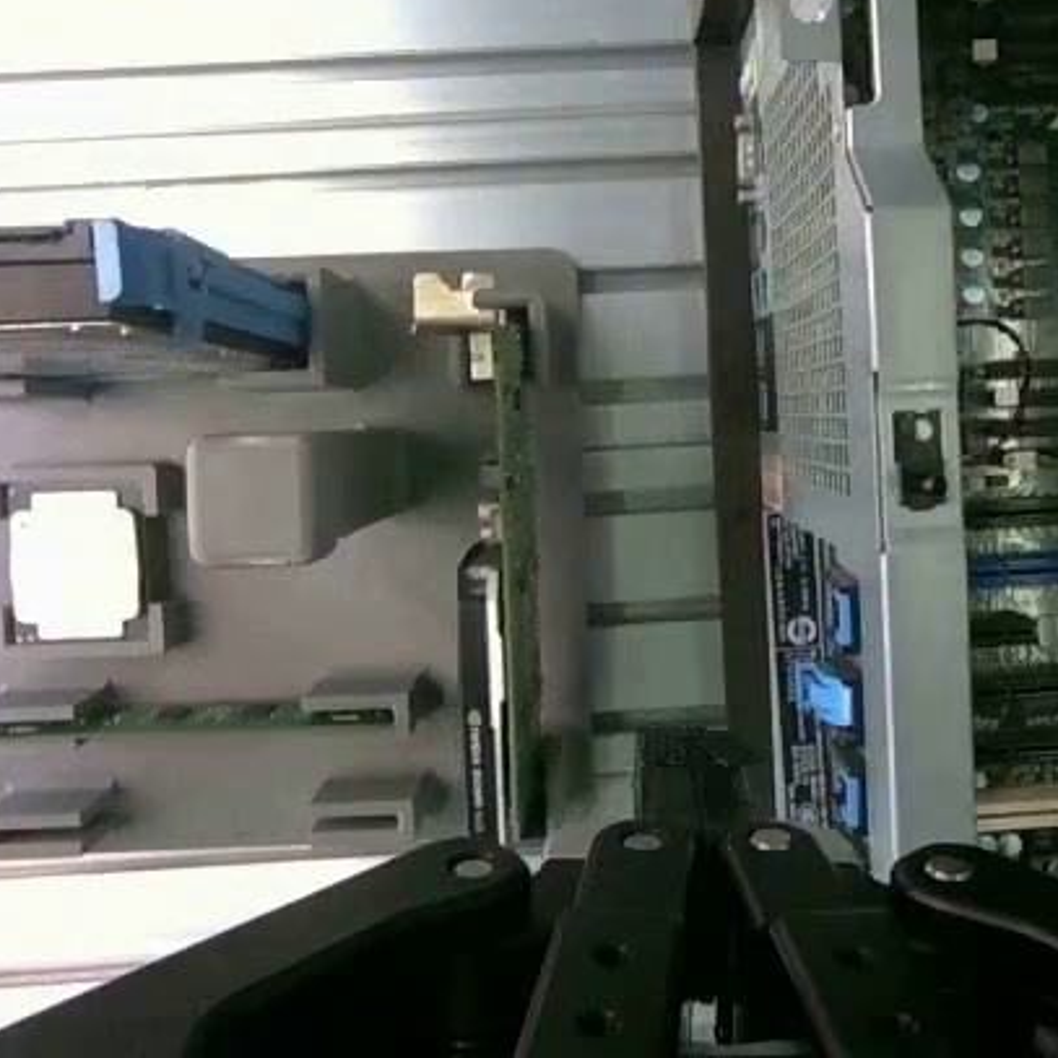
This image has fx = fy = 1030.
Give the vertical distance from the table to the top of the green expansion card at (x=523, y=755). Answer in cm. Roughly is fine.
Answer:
7
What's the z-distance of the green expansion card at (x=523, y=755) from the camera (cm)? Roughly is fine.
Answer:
30
